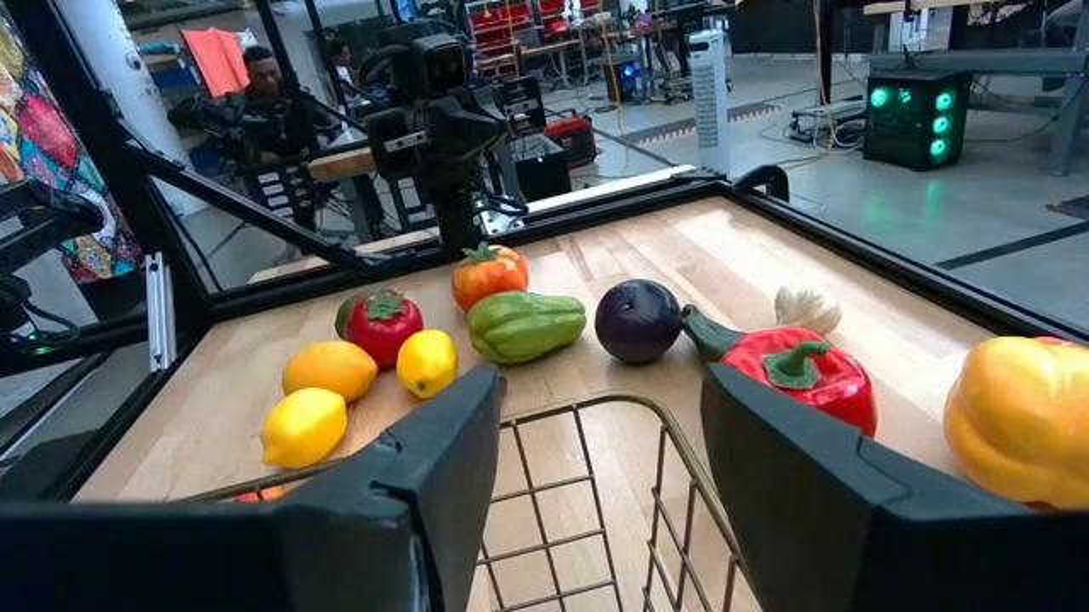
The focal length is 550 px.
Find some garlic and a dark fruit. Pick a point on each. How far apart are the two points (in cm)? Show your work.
Garlic: pixel (807, 305), depth ≈ 41.4 cm
Dark fruit: pixel (637, 322), depth ≈ 42.5 cm
Offset in the image plane ≈ 12.8 cm
Depth offset = 42.5 − 41.4 = 1.1 cm
Total distance = √(offset in the image plane² + depth offset²) = √(12.8² + 1.1²) = 12.8 cm
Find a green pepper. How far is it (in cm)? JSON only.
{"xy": [523, 323], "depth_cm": 44.7}
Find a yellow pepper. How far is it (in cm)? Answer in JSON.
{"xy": [1018, 393], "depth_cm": 25.0}
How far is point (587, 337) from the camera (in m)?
0.500
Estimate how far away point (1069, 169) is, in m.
2.866
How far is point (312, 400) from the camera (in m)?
0.416
